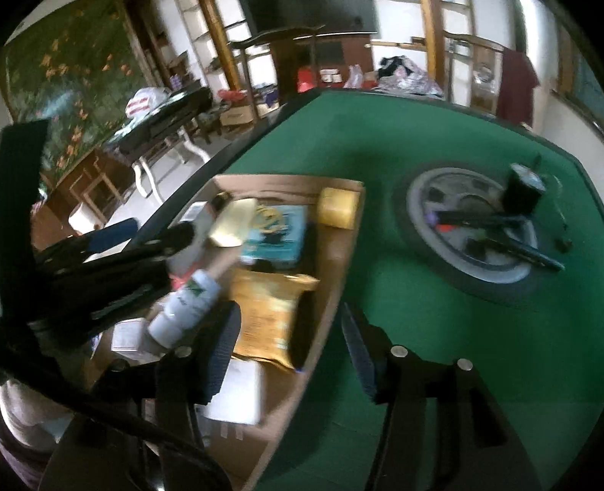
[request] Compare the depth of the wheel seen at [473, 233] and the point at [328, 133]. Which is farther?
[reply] the point at [328, 133]
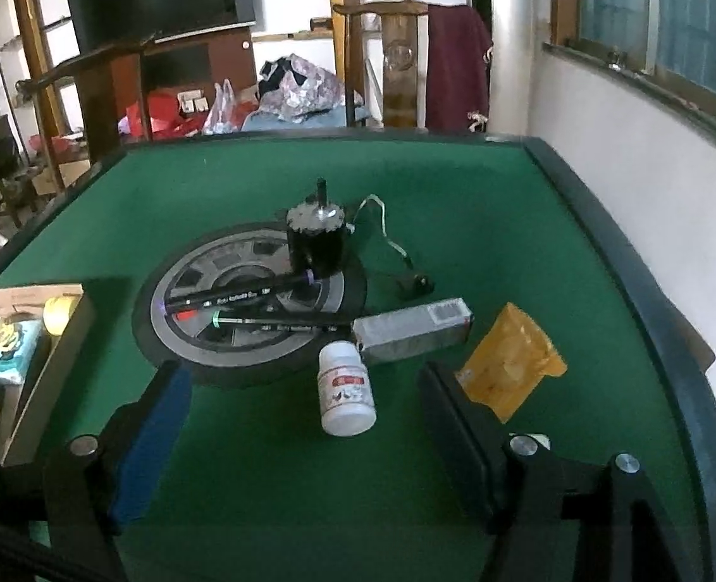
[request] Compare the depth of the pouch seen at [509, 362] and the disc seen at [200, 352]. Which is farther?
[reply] the disc
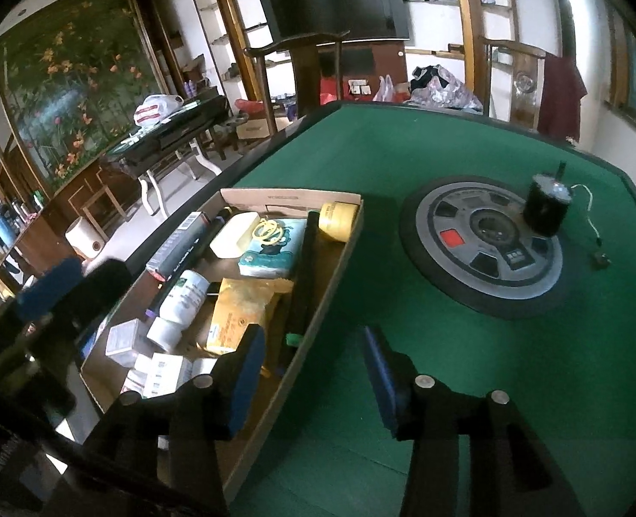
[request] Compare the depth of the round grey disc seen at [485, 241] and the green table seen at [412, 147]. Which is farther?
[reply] the green table
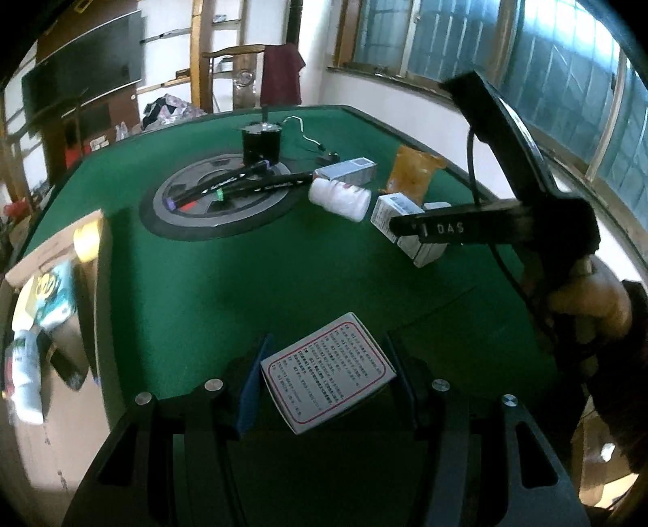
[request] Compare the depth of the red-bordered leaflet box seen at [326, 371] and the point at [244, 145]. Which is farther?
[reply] the point at [244, 145]
